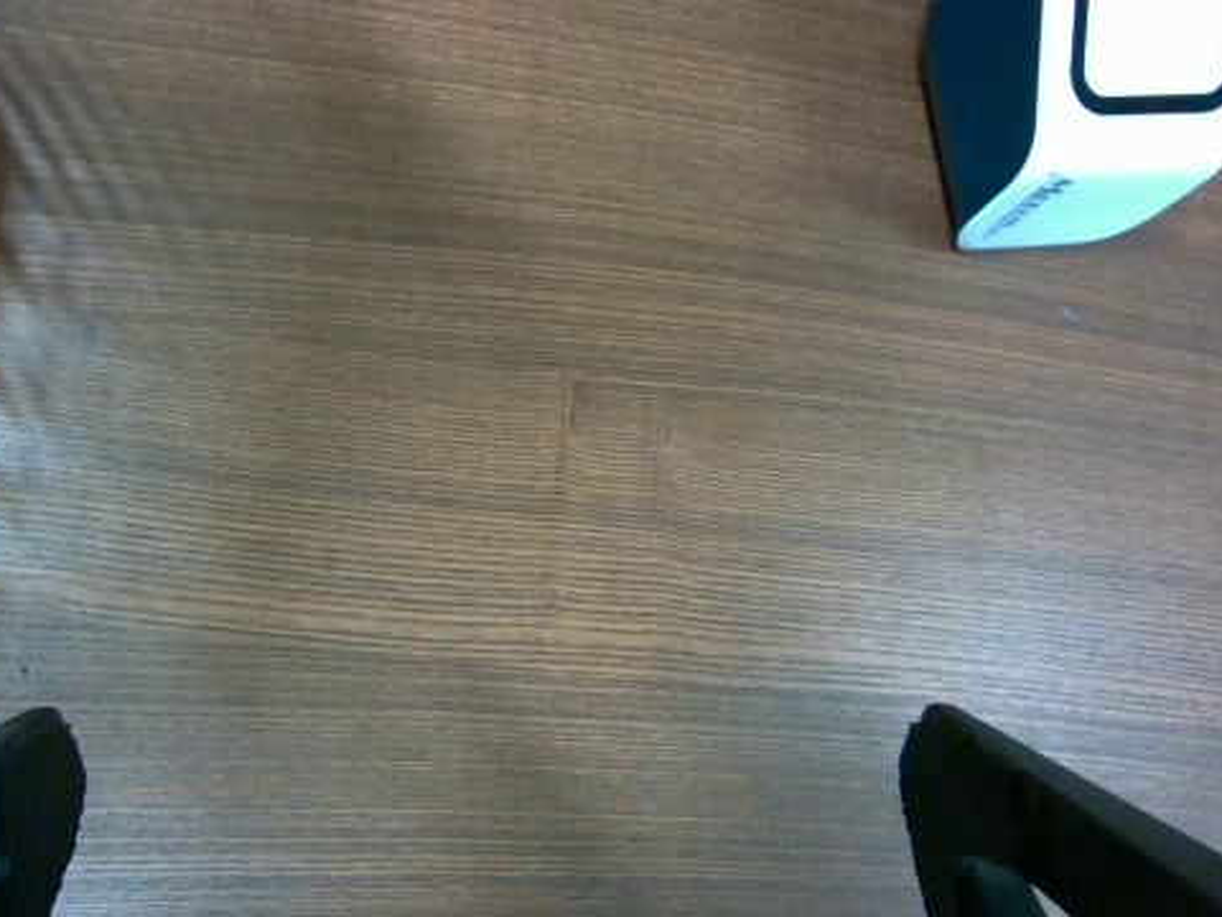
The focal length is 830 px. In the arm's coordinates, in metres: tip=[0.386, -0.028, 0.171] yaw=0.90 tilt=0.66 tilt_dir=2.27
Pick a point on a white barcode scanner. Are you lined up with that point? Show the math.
White barcode scanner: at (1090, 90)
Where the gripper would land if lowered vertically: (405, 665)
Gap right in the picture ≈ 0.222 m
Gap up in the picture ≈ 0.194 m
Picture right, in the arm's axes = (cos(yaw), sin(yaw)) = (cos(0.90), sin(0.90)) = (0.622, 0.783)
Picture up, in the arm's axes = (-sin(yaw), cos(yaw)) = (-0.783, 0.622)
Move = gap right * picture right + gap up * picture up = 0.222 * (0.622, 0.783) + 0.194 * (-0.783, 0.622) = (-0.014, 0.294) m
New position = tip + move = (0.386, -0.028) + (-0.014, 0.294) = (0.372, 0.266) m
Length of the move = sqrt((-0.014)^2 + 0.294^2) = 0.294 m
Lined up (within 0.02 m)? 0.294 >= 0.02, so no
